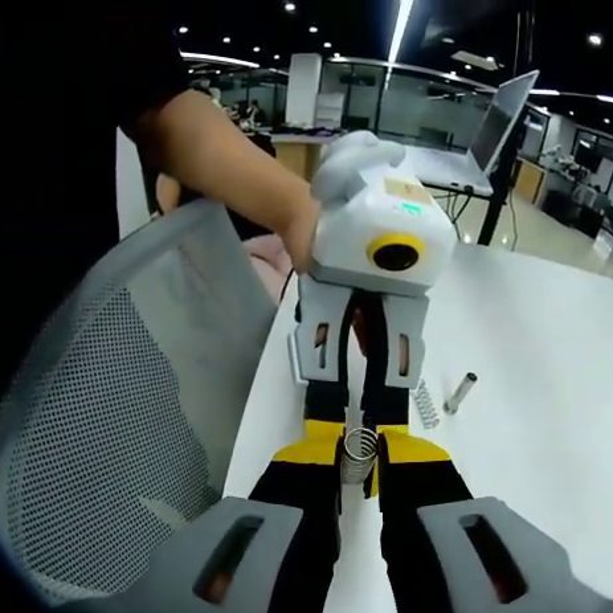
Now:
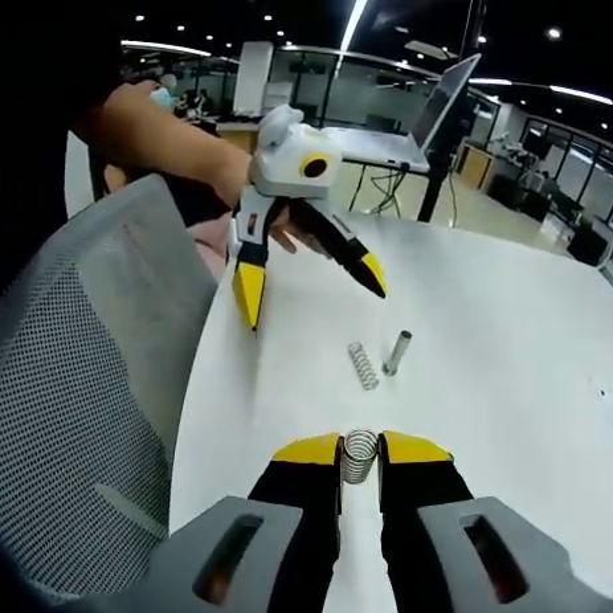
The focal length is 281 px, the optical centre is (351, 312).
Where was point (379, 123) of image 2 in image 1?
[432, 136]
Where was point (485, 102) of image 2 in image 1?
[534, 113]
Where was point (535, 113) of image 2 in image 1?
[584, 123]
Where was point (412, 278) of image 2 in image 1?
[475, 309]
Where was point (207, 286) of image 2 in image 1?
[266, 310]
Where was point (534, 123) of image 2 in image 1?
[583, 135]
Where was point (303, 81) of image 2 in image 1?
[354, 93]
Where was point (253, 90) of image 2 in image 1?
[304, 102]
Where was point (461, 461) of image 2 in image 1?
[509, 502]
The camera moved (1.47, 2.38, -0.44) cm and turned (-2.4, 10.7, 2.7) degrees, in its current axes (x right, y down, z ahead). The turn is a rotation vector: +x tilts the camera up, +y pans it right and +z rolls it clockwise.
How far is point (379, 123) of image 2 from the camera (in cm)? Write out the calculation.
Match in image 1: (432, 136)
Lens distortion: too large to triangulate
Depth by eye ≈ 429.7 cm
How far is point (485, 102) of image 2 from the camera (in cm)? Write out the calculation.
Match in image 1: (534, 113)
Lens distortion: too large to triangulate
Depth by eye ≈ 409.8 cm
